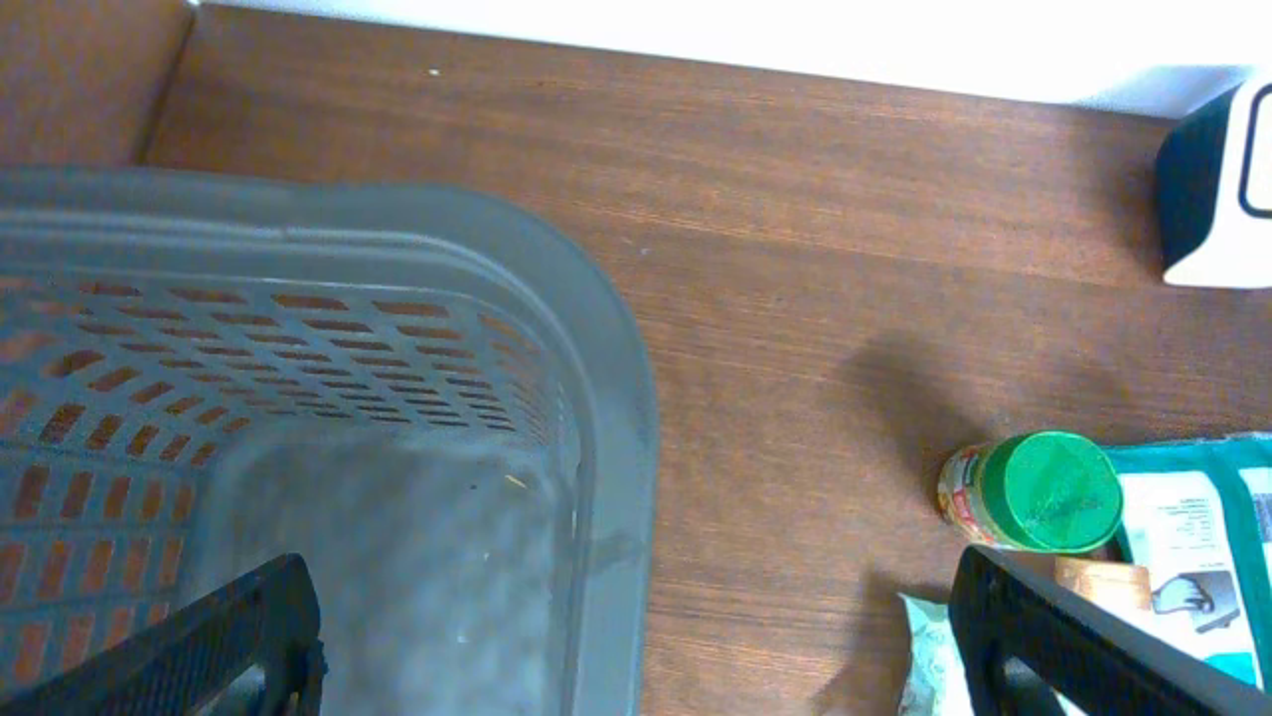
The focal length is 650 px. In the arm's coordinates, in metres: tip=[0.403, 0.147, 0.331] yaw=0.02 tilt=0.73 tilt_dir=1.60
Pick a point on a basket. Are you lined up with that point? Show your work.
Basket: at (398, 299)
Spot straight below the gripper: (634, 570)
Offset right in the image ≈ -0.075 m
Offset up in the image ≈ 0.078 m
Image right, in the arm's axes = (cos(yaw), sin(yaw)) = (cos(0.02), sin(0.02)) = (1.000, 0.020)
Image up, in the arm's axes = (-sin(yaw), cos(yaw)) = (-0.020, 1.000)
Move = offset right × image right + offset up × image up = -0.075 × (1.000, 0.020) + 0.078 × (-0.020, 1.000) = (-0.077, 0.076) m
New position = tip + move = (0.403, 0.147) + (-0.077, 0.076) = (0.326, 0.223) m
Length of the move = √((-0.077)² + 0.076²) = 0.108 m
Lined up (within 0.02 m)? 0.108 ≥ 0.02, so no
